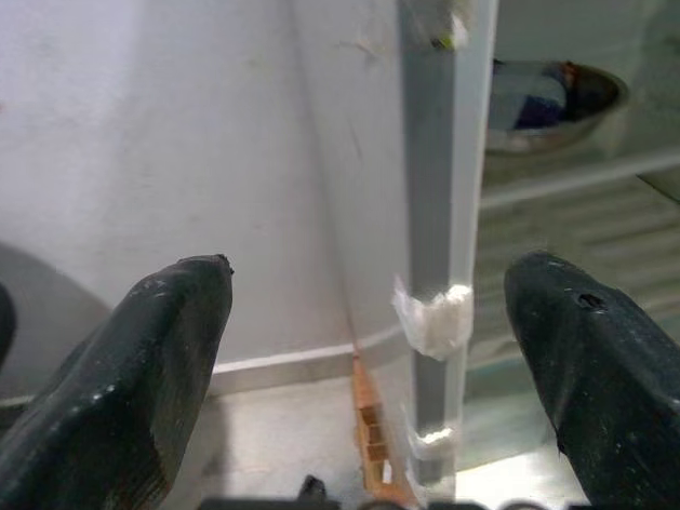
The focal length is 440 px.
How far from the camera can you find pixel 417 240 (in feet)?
0.627

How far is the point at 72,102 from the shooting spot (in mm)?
566

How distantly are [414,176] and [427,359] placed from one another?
11.4 centimetres

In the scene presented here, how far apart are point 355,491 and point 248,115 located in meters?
0.660

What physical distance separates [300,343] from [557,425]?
2.722 ft

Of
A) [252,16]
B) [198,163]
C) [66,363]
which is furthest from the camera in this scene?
[198,163]

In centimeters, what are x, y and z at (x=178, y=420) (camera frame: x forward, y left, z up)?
(7.1, 2.6, -2.7)

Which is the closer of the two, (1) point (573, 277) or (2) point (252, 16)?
(1) point (573, 277)

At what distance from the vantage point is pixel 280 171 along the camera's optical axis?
649 millimetres

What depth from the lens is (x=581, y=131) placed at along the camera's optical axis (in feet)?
1.087

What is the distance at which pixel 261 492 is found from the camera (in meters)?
0.797

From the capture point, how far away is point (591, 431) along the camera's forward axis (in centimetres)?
7.0

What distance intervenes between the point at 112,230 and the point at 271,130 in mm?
306

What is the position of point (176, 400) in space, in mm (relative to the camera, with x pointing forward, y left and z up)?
(70, 26, -23)

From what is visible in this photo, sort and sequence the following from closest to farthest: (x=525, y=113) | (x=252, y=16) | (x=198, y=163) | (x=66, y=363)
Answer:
(x=66, y=363), (x=525, y=113), (x=252, y=16), (x=198, y=163)

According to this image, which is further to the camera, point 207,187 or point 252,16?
point 207,187

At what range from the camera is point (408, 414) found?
0.284 m

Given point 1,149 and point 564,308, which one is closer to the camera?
point 564,308

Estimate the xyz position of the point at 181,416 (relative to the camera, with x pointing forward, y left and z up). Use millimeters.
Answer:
(72, 26, -27)

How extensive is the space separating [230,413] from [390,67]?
899 millimetres

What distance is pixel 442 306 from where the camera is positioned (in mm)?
219

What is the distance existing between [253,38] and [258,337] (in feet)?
1.797

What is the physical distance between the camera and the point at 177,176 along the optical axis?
25.28 inches
